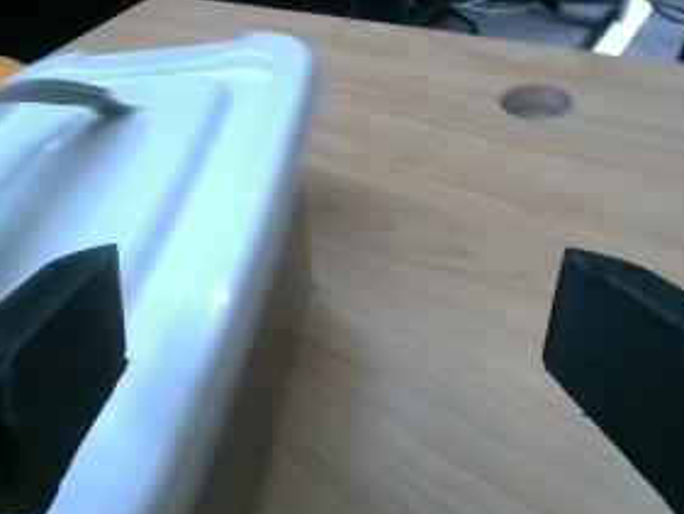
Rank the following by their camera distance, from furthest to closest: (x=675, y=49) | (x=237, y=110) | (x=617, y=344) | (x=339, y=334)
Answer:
(x=675, y=49) → (x=339, y=334) → (x=237, y=110) → (x=617, y=344)

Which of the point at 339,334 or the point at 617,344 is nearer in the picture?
the point at 617,344

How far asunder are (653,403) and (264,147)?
14.6cm

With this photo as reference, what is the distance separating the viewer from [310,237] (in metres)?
0.334

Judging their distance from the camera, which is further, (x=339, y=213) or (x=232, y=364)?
(x=339, y=213)

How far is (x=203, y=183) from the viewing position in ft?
0.610

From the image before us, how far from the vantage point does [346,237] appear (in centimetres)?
33.0

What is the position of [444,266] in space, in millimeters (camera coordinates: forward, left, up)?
(307, -56, -5)

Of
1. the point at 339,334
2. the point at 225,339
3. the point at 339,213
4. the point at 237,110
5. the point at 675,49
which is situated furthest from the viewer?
the point at 675,49

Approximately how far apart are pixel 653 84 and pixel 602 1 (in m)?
1.807

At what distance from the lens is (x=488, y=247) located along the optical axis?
1.028 ft

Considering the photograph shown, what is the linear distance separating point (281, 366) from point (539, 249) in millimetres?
157

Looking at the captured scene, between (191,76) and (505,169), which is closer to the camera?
(191,76)

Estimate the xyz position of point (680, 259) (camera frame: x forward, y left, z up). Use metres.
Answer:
(0.295, -0.174, -0.001)

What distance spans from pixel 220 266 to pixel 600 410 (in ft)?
0.344

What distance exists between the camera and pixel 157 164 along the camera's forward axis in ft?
0.656

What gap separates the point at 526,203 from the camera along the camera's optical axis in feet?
1.098

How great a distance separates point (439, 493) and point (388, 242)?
0.147 m

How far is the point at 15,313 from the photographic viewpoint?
6.8 cm

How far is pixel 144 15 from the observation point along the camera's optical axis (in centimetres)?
65.2

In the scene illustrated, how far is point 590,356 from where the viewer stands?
0.093m

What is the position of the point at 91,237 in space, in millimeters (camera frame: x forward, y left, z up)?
(181, 90, 7)

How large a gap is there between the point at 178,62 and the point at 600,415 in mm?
233
